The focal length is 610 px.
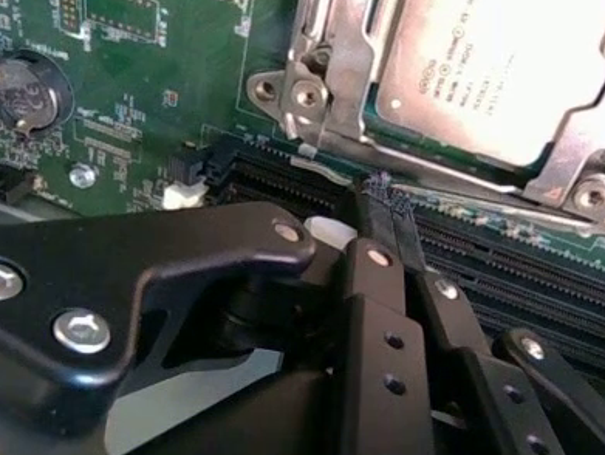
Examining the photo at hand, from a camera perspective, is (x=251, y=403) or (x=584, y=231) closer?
(x=251, y=403)

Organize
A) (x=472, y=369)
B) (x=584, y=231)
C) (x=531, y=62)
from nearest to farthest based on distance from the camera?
(x=472, y=369), (x=531, y=62), (x=584, y=231)

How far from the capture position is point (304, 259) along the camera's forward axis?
0.111m

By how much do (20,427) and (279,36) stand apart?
0.106 m

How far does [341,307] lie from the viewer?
0.333 feet

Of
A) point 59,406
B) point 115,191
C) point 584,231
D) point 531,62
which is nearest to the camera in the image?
point 59,406

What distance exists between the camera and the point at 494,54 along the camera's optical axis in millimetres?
125

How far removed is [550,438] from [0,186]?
0.576 feet

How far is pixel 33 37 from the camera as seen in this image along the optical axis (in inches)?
6.68

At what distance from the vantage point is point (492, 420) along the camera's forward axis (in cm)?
8.4

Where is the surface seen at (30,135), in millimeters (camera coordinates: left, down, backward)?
(79, -27, -182)

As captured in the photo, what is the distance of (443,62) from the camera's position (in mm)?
129

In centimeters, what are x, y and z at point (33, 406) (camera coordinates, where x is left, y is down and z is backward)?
(3.0, 2.0, -6.9)

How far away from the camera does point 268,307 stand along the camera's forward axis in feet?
0.364

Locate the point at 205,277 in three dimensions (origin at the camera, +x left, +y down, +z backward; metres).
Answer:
(0.015, 0.008, -0.098)

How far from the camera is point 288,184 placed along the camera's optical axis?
162 mm

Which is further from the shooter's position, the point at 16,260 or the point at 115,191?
the point at 115,191

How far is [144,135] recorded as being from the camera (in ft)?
0.575

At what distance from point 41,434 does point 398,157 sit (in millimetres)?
102

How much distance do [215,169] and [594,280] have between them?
100 mm

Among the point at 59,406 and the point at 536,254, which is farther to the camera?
the point at 536,254

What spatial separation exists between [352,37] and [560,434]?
0.090m

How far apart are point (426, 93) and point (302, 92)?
0.029 metres
